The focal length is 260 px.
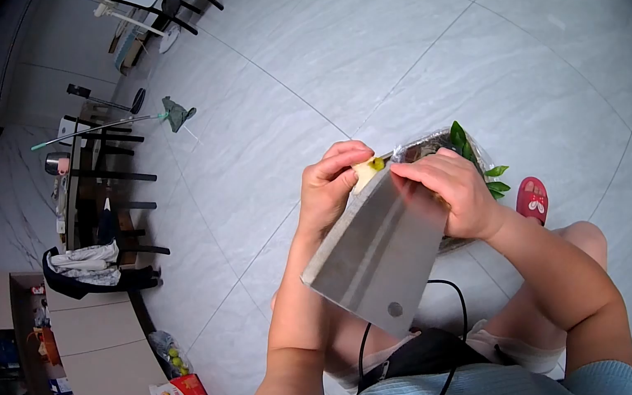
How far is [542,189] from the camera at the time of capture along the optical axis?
536mm

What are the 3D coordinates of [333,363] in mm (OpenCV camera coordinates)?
(28, 305, 401)

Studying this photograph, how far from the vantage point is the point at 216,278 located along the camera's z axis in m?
1.21

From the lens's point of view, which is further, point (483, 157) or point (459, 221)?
point (483, 157)

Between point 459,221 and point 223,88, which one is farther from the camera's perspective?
point 223,88

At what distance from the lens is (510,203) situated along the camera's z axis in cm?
61.9

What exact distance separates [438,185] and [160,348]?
2.21 metres

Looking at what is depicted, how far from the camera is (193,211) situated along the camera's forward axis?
135.3 cm

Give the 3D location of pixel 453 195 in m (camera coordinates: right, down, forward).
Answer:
(0.134, -0.003, 0.225)

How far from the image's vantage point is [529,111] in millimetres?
578

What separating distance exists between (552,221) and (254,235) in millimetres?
1127

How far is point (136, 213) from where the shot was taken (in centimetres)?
195.8

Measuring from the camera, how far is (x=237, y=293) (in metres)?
1.12

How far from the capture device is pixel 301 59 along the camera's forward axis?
1.04m

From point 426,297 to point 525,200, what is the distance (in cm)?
43.0

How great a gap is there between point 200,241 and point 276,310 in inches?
43.60

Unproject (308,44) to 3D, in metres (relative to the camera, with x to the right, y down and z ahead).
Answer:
(-0.047, -0.718, 1.049)

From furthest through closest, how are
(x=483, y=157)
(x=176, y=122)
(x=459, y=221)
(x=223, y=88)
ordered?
(x=176, y=122)
(x=223, y=88)
(x=483, y=157)
(x=459, y=221)

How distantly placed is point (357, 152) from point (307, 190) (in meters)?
0.08

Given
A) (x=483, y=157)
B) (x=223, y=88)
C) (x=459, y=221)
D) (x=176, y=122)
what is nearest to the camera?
(x=459, y=221)

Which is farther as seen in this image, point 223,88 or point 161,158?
point 161,158

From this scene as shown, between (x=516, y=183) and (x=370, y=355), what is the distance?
0.65m

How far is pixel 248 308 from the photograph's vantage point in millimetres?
1070
